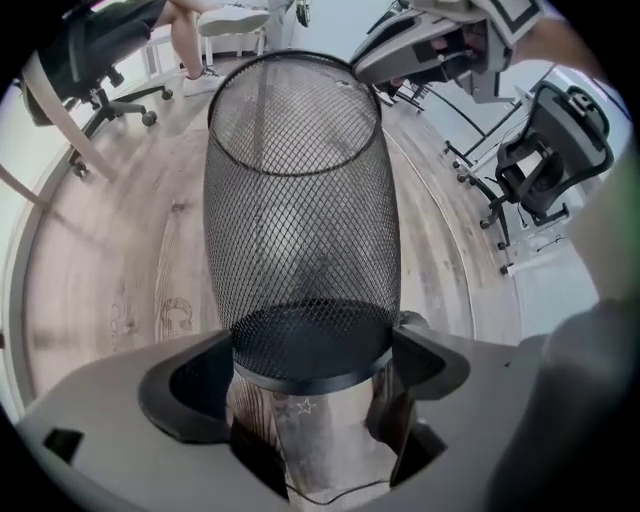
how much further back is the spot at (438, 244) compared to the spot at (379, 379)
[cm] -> Approx. 19.0 cm.
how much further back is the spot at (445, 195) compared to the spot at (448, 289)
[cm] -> Approx. 21.4 cm.
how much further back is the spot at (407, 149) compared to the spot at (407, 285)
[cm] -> Approx. 31.2 cm.
